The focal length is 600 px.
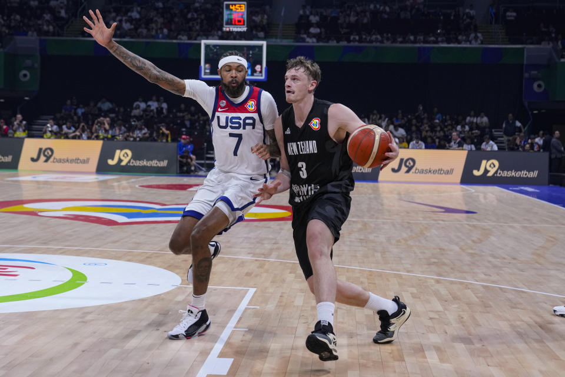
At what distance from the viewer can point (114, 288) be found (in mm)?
5645

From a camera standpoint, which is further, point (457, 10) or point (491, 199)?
point (457, 10)

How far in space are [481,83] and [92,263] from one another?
2796cm

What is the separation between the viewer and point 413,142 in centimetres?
2277

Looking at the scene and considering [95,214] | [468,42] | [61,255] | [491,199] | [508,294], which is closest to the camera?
[508,294]

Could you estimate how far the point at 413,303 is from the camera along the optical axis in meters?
5.41

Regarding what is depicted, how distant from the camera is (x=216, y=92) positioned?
491 centimetres

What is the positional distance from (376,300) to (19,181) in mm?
14949

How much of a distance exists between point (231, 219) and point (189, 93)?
1.09m

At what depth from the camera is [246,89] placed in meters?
4.90

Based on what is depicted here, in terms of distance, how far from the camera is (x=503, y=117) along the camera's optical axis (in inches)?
1220

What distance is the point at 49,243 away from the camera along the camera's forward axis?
7949 millimetres

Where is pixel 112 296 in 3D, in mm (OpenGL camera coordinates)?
(-1512, -953, -5359)

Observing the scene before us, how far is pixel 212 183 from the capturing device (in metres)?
4.91

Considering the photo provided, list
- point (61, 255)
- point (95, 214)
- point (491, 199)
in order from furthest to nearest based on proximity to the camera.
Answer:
point (491, 199) > point (95, 214) > point (61, 255)

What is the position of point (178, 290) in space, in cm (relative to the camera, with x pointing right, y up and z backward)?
(-98, -96, -568)

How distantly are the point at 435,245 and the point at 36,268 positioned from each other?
5315 mm

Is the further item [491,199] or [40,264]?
[491,199]

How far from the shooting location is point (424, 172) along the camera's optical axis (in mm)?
20625

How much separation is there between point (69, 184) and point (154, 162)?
5585mm

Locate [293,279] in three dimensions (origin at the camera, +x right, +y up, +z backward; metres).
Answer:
(0.12, -0.95, -6.31)

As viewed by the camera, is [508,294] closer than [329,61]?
Yes

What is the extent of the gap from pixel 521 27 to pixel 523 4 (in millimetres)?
2319
